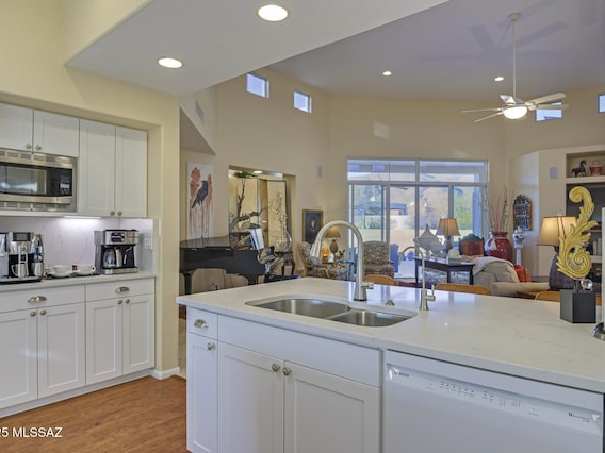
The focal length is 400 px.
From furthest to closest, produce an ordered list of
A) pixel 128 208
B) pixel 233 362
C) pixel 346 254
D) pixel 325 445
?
1. pixel 346 254
2. pixel 128 208
3. pixel 233 362
4. pixel 325 445

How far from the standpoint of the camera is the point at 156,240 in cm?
367

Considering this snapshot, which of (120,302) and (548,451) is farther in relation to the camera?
(120,302)

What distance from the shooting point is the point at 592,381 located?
1.04 metres

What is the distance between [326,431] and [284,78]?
774cm

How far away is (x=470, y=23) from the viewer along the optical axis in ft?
19.0

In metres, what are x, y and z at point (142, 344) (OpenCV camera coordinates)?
(-1.42, 1.04, 3.59)

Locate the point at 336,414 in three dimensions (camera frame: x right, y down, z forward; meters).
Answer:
(0.13, 0.75, 1.59)

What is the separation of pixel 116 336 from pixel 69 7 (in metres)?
2.57

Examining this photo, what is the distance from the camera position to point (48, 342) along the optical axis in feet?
9.94

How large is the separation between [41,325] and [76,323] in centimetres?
24

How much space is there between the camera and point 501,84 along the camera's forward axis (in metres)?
8.57

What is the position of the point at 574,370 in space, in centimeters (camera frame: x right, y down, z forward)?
(75, 40, 110)

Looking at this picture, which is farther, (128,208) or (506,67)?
(506,67)

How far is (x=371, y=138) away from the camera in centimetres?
967

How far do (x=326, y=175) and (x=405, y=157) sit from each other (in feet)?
6.65

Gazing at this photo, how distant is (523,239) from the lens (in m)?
9.09

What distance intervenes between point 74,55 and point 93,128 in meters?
0.63

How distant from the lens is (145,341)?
3.61 m

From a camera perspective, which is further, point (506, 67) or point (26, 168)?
point (506, 67)

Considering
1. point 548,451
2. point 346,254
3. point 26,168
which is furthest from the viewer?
point 346,254

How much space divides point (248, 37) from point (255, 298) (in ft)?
5.19

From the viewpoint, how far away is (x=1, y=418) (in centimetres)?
284
